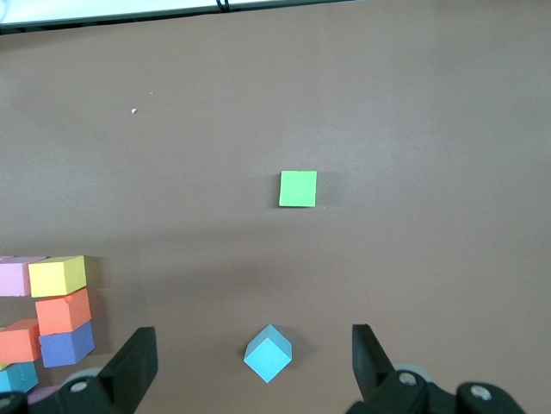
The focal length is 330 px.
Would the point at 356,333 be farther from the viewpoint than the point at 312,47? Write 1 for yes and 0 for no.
0
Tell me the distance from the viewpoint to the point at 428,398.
9.7 cm
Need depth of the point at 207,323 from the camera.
63.4 cm
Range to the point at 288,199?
55.6 cm
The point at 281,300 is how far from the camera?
62.6 cm
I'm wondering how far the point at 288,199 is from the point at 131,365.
44.6 cm
